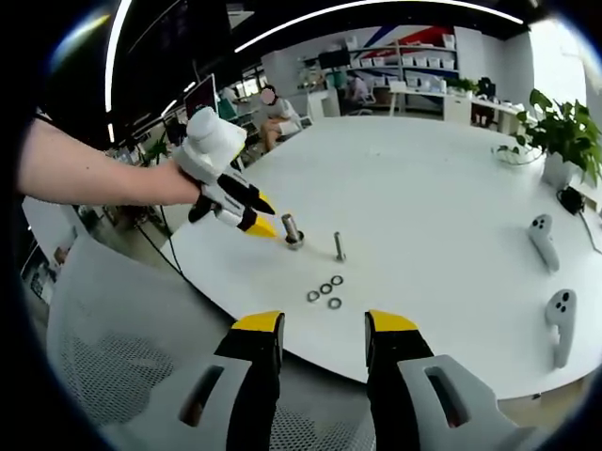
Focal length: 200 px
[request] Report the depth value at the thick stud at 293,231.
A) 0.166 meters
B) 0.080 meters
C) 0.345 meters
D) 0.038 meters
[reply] C
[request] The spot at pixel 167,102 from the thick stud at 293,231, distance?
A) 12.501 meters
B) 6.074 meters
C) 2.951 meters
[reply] B
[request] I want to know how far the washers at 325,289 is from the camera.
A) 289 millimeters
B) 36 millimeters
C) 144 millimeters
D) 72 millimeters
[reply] A
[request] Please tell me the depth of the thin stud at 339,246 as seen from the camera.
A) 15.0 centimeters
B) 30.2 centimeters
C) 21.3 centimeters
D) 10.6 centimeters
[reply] B
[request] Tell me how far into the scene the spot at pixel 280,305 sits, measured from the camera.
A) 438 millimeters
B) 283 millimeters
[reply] B
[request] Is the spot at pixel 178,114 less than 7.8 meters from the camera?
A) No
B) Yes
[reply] B
